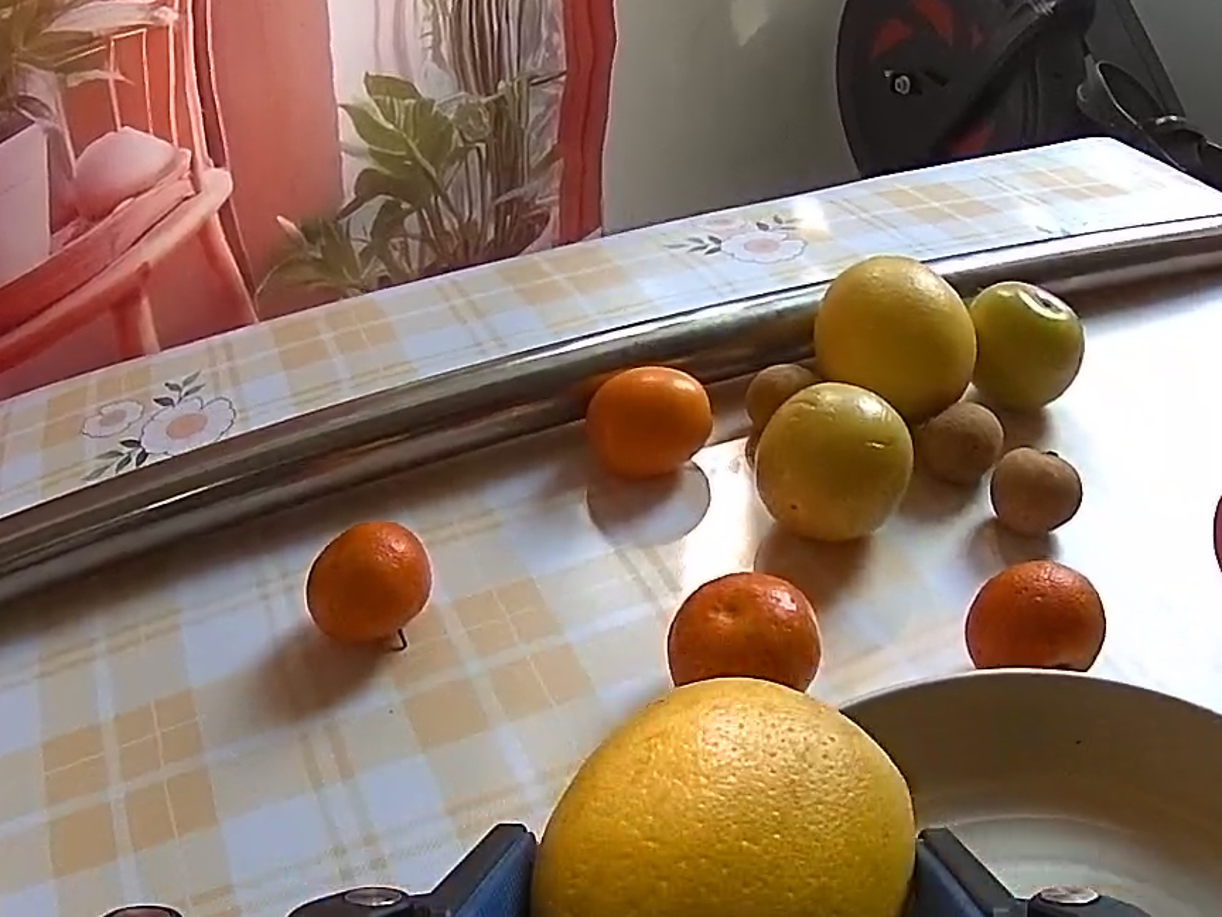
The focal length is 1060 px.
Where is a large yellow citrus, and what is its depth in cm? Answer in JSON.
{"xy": [724, 862], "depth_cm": 11.9}
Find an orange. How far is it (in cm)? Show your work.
Pixel: (748, 626)
Edge pixels: (669, 627), (819, 632)
Span in the image = √((819 - 669)² + (632 - 627)²) = 150 px
Actual span ≈ 3.7 cm
Distance from the camera = focal length · actual span / span in the image = 1060 · 3.7 / 150 = 26.1 cm
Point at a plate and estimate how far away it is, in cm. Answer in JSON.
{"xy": [1071, 779], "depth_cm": 24.3}
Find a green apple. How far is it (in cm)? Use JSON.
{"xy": [1031, 338], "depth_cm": 34.9}
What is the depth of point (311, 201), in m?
0.734
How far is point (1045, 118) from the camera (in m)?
1.093
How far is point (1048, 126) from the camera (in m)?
1.095
